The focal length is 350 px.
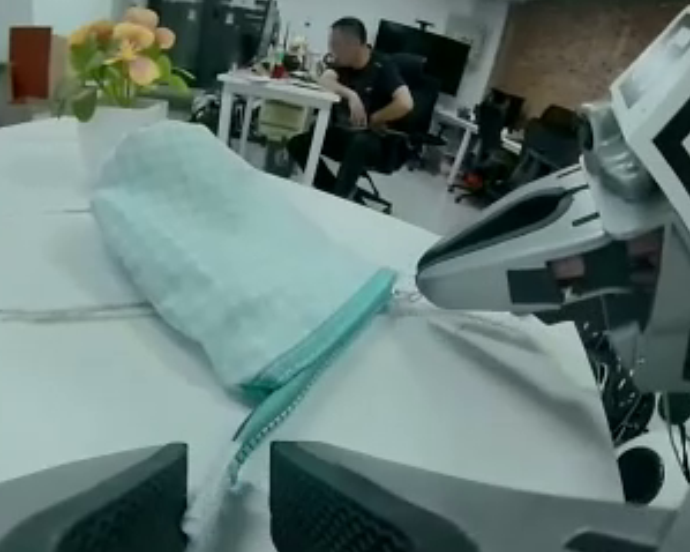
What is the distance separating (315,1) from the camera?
373.5cm

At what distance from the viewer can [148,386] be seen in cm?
12.0

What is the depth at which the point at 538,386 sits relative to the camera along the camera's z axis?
210 mm

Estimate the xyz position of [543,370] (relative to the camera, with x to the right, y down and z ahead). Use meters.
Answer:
(0.131, 0.060, 0.226)

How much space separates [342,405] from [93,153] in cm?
27.3

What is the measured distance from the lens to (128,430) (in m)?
0.10

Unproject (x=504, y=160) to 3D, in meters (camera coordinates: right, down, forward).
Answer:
(1.496, -1.029, 3.208)

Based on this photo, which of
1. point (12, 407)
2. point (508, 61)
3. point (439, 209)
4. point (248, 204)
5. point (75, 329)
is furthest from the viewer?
point (508, 61)

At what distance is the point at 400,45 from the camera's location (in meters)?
4.12

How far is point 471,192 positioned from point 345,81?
7.346ft

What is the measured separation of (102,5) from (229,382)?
447.2 cm

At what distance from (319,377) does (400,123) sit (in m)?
2.17

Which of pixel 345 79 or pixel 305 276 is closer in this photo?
pixel 305 276

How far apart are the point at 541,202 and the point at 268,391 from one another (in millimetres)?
177

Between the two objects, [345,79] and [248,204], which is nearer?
[248,204]

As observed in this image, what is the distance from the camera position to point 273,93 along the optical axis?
1.56 metres

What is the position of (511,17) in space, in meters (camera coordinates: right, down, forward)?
(2.532, -3.464, 4.294)

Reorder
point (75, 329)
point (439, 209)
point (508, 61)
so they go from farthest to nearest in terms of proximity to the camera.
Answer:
point (508, 61) > point (439, 209) > point (75, 329)

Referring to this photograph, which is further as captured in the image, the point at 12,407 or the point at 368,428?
the point at 368,428

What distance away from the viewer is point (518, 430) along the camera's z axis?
6.82 inches

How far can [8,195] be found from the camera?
0.609ft

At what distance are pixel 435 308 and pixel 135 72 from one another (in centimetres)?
28.2

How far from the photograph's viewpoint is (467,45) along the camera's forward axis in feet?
13.83
